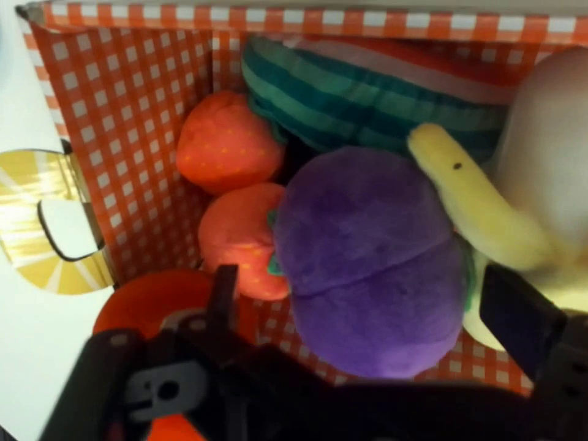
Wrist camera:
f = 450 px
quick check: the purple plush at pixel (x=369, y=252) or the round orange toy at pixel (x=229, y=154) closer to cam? The purple plush.
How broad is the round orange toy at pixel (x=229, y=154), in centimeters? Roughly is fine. 5 centimeters.
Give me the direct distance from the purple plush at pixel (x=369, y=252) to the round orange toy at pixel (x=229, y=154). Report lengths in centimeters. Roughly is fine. 9 centimeters.
